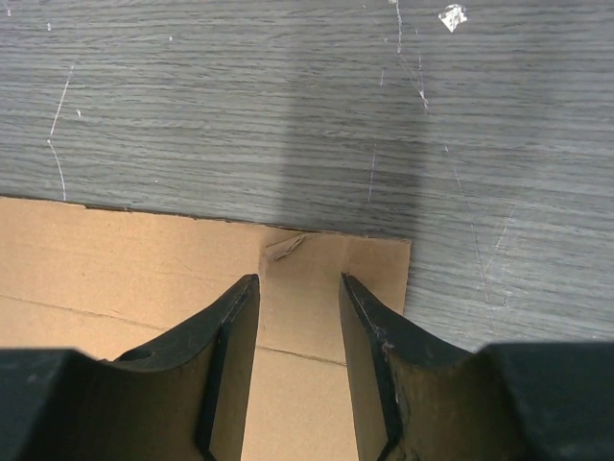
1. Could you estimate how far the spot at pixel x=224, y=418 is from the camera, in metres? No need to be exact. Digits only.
0.08
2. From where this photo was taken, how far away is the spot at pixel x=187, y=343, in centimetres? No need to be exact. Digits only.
8
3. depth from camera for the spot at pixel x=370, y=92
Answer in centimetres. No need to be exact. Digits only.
13
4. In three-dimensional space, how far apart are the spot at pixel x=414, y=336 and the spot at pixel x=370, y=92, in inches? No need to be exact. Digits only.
3
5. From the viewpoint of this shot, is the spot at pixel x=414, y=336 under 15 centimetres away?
yes
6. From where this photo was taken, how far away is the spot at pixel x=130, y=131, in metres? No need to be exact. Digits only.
0.16
